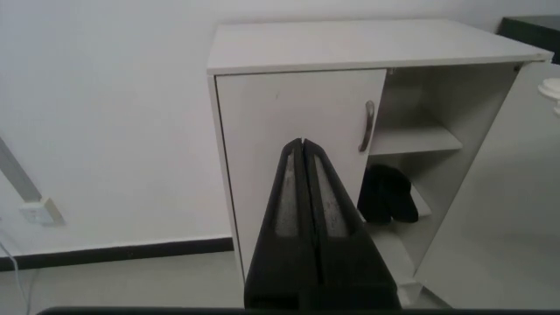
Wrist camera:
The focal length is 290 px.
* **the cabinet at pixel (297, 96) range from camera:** 36.2 centimetres
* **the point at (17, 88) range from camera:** 56.0 centimetres
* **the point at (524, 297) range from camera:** 53.7 centimetres
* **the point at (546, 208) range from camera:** 45.0 centimetres
